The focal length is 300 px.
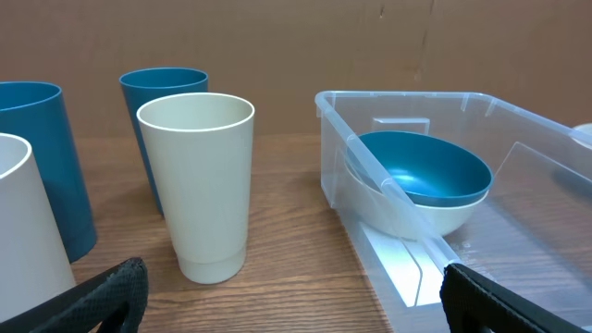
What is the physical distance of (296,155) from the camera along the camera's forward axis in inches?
21.26

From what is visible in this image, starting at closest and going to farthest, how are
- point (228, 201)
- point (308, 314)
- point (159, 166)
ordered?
point (159, 166), point (228, 201), point (308, 314)

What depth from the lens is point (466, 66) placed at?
62.2 centimetres

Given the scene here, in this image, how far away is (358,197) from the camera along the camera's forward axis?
0.32 m

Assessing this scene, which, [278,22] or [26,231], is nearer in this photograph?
[26,231]

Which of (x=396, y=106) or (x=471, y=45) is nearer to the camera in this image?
(x=396, y=106)

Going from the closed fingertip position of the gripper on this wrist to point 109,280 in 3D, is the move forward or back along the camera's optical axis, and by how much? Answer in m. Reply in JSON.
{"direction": "back", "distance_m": 0.019}

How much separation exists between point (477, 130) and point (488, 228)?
157 millimetres

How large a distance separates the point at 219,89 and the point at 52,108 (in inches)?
13.19

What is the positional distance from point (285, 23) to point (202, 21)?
141mm

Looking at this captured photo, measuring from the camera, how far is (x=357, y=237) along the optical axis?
33.4 centimetres

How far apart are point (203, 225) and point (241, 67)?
0.38m

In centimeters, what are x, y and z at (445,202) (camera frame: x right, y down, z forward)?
(14.5, 3.4, 29.3)

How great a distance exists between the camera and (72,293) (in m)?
0.07

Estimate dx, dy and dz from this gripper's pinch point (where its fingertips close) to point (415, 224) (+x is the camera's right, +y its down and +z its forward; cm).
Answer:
(7.1, 0.0, 8.3)

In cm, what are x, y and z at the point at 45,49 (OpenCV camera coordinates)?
(-40.7, -19.1, 48.1)

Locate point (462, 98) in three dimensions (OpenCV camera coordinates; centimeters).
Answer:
(24.8, -10.4, 45.0)

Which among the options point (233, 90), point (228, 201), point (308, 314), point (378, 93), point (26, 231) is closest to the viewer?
point (26, 231)

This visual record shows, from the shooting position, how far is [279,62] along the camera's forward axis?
55.5 centimetres

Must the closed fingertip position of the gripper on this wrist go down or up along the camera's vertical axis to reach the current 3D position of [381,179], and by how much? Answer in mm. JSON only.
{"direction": "up", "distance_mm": 24}

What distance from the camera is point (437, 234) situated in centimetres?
17.1

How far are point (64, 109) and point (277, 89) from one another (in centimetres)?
37.1

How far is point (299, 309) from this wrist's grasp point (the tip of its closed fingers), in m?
0.20

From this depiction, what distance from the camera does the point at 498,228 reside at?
1.271ft

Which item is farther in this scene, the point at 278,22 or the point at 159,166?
the point at 278,22

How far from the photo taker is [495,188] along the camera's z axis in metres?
0.44

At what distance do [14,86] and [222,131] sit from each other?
0.721ft
